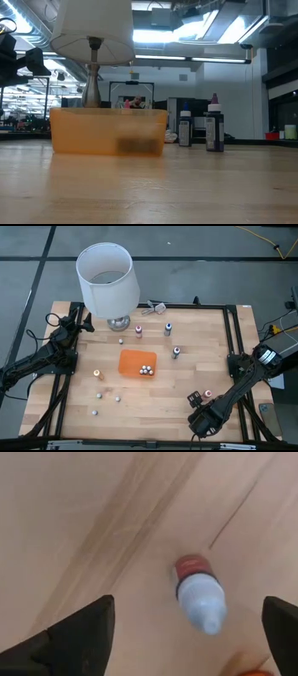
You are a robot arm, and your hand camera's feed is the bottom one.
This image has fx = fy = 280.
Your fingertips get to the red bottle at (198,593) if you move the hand 0 cm to the right, 1 cm up and 0 cm forward.
